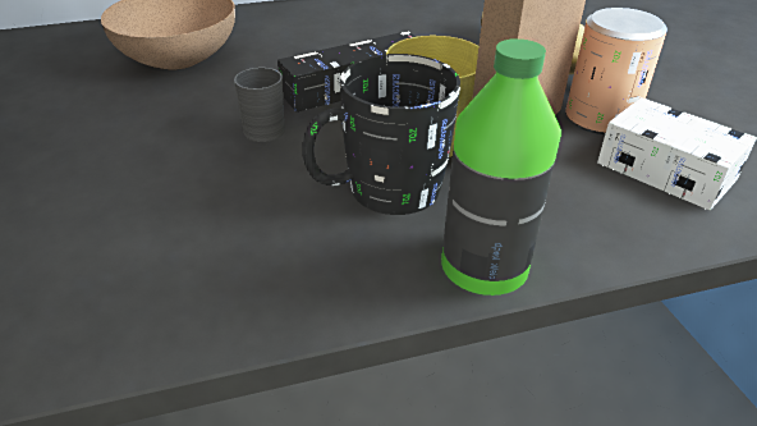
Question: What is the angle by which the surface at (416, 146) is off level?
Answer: approx. 87 deg

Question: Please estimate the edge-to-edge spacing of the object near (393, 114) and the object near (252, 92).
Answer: approx. 9.7 cm

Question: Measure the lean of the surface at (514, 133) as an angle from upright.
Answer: approx. 31 deg

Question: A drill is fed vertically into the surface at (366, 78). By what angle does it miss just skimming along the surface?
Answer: approx. 1 deg

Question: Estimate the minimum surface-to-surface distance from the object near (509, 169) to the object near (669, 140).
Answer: approx. 15.9 cm

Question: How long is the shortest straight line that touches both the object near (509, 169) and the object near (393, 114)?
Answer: approx. 3.9 cm

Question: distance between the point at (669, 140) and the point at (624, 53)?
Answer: approx. 9.7 cm

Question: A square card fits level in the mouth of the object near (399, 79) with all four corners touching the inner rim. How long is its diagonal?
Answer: approx. 9.3 cm

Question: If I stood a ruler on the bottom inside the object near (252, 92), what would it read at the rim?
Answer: approx. 5.6 cm

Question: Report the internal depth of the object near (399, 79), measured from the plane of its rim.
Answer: approx. 10.6 cm

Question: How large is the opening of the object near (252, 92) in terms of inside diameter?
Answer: approx. 4.5 cm

